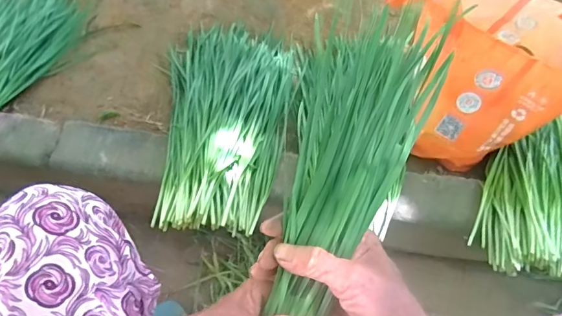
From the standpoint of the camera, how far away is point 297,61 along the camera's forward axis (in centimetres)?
83.1

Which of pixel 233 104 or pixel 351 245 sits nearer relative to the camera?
pixel 351 245

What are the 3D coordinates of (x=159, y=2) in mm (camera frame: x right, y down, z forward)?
(-260, -332, 898)

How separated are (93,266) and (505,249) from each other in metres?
0.553

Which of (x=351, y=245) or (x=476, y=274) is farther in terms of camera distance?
(x=476, y=274)

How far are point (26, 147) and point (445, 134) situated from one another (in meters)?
0.678

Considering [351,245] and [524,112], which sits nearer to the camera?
[351,245]

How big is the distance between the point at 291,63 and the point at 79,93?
1.339 feet

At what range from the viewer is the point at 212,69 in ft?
2.452

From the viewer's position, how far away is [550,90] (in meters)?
0.549

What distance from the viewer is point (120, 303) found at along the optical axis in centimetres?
36.3

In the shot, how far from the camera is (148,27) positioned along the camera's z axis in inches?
34.08

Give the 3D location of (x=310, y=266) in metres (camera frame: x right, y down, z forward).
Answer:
(0.021, 0.076, 0.293)

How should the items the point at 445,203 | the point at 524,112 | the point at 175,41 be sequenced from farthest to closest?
the point at 175,41 → the point at 445,203 → the point at 524,112

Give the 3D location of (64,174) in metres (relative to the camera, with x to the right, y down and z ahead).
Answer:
(-0.367, 0.028, 0.710)

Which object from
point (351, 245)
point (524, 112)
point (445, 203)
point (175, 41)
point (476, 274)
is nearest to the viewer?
point (351, 245)

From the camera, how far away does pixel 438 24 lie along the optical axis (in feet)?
1.916

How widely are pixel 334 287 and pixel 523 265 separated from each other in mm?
447

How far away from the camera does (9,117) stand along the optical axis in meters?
0.730

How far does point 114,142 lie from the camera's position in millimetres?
714

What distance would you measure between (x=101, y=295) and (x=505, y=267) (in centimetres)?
54.2

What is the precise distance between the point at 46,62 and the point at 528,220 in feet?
2.883

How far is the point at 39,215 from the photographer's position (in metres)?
0.340
